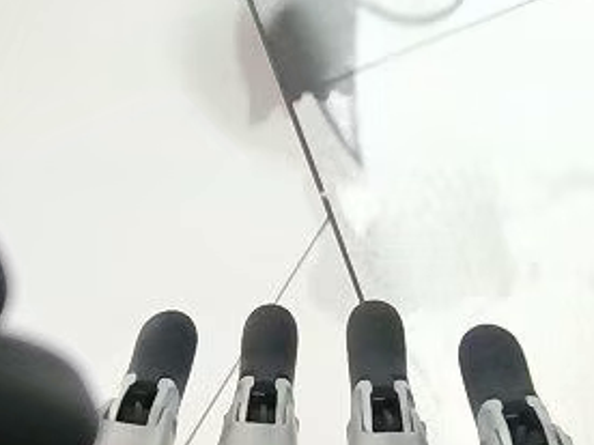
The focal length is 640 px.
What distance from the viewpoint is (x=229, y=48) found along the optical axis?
48.2cm

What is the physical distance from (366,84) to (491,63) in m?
0.101

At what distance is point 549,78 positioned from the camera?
0.552m

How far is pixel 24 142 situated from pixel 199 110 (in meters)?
0.166

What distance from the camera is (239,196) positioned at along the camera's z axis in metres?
0.415

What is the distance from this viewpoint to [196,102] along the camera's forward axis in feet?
1.299

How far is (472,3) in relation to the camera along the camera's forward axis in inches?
21.72

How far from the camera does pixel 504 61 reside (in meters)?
0.556

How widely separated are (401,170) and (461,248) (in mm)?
91

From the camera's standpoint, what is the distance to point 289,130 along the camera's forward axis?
22.39 inches

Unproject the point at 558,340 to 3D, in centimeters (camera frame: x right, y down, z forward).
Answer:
(24.4, 11.2, 60.3)

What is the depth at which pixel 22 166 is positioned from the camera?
9.20 inches

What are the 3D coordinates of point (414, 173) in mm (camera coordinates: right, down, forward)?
(103, -42, 593)

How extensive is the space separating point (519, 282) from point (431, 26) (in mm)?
234

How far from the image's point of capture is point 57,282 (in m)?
0.231

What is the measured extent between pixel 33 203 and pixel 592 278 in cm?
50.5

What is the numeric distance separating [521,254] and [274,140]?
249 mm

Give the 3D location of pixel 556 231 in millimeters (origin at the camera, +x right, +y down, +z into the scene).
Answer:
(226, 10, 581)
